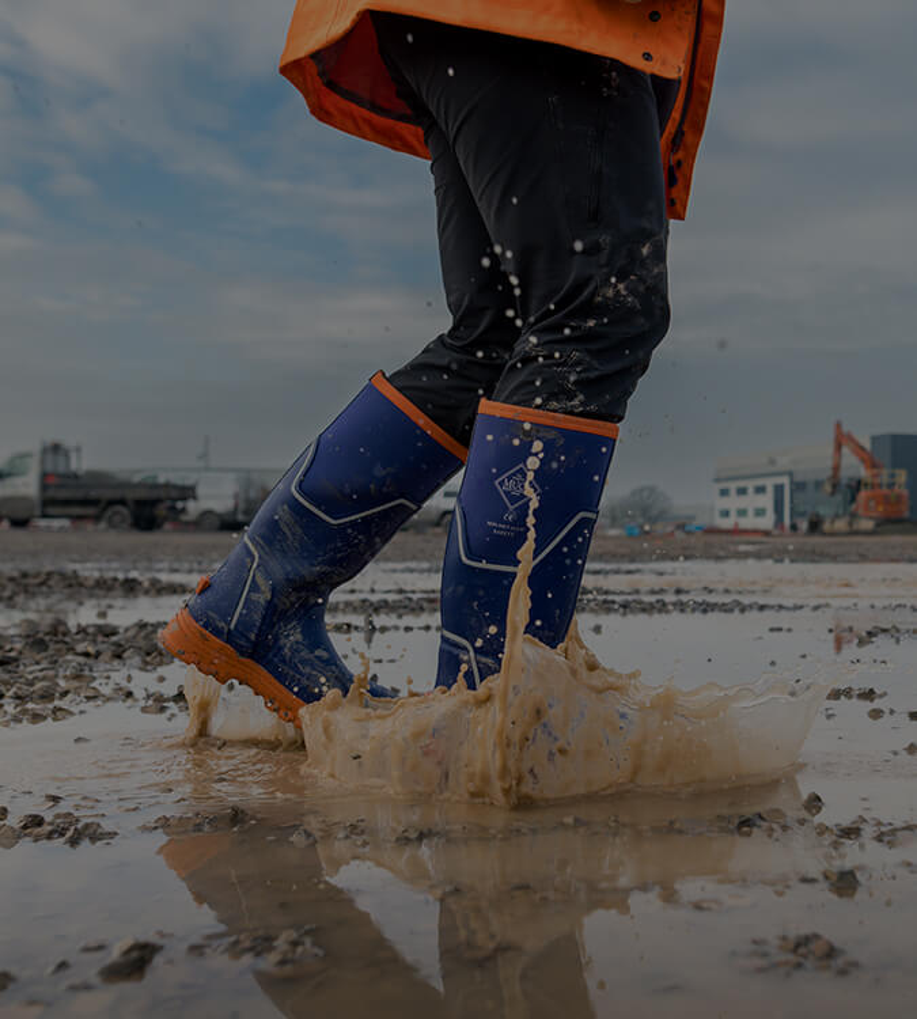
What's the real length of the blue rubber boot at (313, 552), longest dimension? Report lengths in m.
0.41 m.
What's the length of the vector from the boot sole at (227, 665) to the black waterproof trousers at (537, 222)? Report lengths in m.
0.68 m.
